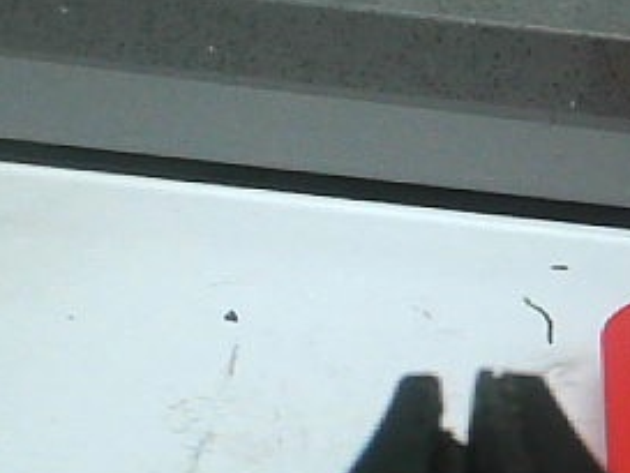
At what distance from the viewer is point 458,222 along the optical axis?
53.5 cm

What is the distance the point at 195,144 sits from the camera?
0.567m

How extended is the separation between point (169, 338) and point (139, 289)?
39mm

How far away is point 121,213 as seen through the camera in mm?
538

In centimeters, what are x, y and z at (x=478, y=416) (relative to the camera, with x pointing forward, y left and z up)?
(11.4, -1.7, -1.8)

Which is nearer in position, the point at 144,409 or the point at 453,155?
the point at 144,409

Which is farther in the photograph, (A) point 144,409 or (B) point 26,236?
(B) point 26,236

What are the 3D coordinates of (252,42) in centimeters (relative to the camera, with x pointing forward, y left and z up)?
(52.6, 2.8, 8.9)

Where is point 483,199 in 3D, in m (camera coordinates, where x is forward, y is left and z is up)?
(0.554, -0.083, 0.018)

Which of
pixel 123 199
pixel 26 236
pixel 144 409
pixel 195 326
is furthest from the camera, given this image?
pixel 123 199

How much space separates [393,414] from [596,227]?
1.435ft

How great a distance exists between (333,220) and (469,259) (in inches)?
2.75

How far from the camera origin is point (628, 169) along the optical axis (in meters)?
0.528

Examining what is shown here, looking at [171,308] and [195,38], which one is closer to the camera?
[171,308]

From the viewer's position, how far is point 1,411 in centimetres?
40.8

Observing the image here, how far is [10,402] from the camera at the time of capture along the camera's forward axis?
41.3 centimetres

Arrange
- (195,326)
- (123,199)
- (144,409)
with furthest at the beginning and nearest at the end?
(123,199) → (195,326) → (144,409)

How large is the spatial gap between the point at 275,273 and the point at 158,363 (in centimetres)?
7.7

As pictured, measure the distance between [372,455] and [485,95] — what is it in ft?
1.400

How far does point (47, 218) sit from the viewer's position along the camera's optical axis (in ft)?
1.744

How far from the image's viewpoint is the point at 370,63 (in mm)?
519

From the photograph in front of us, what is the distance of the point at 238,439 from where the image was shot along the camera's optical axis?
395 millimetres

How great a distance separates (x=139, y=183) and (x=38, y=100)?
6.3cm
